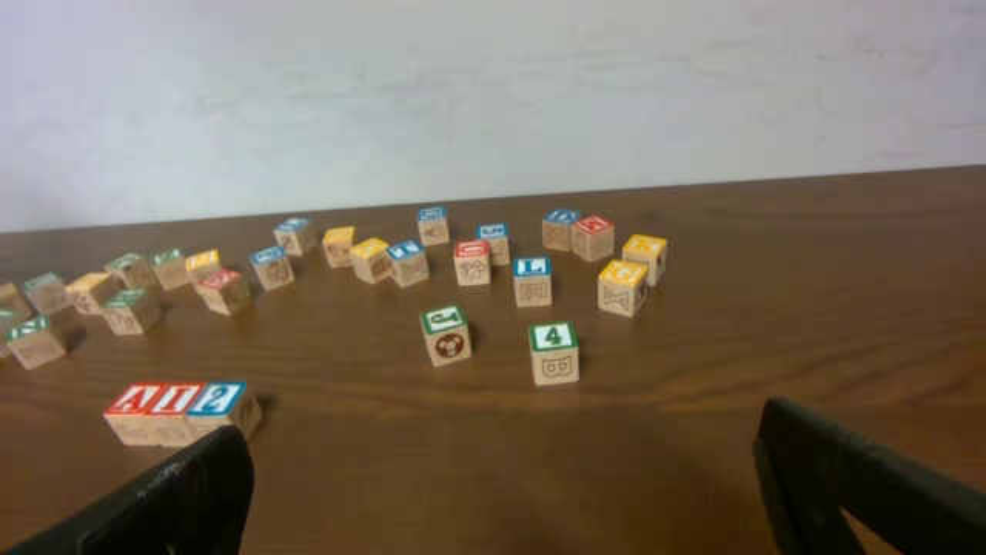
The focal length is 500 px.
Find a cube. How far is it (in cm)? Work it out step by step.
Pixel: (624, 275)
Opposite edges: (622, 261), (622, 315)
Apparent size = 315 - 261 = 54 px
Physical size ≈ 4.3 cm
Depth = focal length * physical size / apparent size = 500 * 4.3 / 54 = 39.8 cm
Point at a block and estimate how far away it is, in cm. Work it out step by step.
Pixel: (442, 322)
Opposite edges: (440, 308), (453, 360)
Apparent size = sqrt((453 - 440)^2 + (360 - 308)^2) = 54 px
Physical size ≈ 4.0 cm
Depth = focal length * physical size / apparent size = 500 * 4.0 / 54 = 37.0 cm
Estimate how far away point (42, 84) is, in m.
0.586
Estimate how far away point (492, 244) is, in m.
0.464
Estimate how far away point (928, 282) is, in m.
0.385
